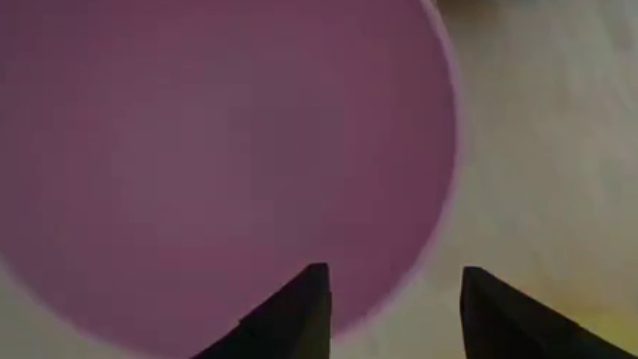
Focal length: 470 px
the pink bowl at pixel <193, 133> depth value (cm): 20.5
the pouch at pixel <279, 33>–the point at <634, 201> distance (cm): not found
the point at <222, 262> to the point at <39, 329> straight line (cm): 8.9
